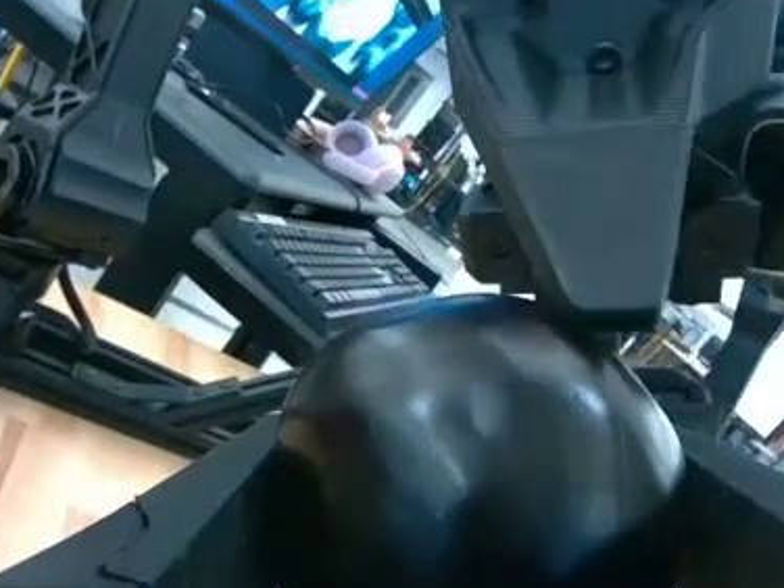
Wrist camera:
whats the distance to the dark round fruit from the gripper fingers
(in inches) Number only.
1.3

